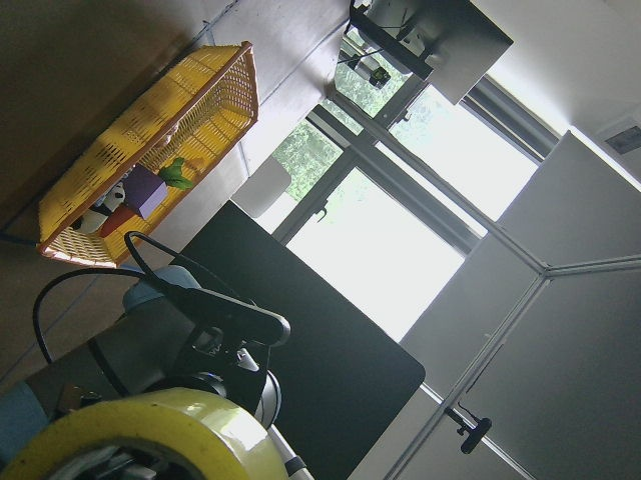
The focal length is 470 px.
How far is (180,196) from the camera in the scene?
87.8cm

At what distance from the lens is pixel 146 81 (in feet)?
2.075

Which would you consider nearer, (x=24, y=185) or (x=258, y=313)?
(x=258, y=313)

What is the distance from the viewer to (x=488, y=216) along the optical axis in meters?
1.471

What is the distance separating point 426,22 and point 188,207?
2.543ft

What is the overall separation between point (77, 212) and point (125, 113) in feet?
0.491

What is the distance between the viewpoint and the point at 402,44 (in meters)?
1.253

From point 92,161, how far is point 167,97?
132mm

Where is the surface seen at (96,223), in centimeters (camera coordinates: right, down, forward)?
(-33.8, -2.9, 70.1)

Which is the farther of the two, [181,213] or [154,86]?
[181,213]

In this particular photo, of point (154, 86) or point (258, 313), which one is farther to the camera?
point (154, 86)

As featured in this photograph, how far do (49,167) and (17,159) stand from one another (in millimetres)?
61

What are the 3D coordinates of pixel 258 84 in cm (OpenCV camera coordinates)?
(-13.0, -33.3, 97.9)

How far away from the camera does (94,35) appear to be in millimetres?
492

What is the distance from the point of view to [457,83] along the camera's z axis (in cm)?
132.2

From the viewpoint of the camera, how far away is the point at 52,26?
438 millimetres

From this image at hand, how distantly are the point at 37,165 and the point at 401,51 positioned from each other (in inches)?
38.82

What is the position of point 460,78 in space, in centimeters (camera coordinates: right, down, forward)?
(38.5, -45.6, 128.9)

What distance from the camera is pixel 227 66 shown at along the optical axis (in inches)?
25.44

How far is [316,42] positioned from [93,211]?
671 millimetres

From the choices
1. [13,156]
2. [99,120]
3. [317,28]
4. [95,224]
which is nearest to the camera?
[13,156]

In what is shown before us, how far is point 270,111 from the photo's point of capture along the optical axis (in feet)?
3.827

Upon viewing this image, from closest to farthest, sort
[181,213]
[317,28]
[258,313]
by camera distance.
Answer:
1. [258,313]
2. [317,28]
3. [181,213]
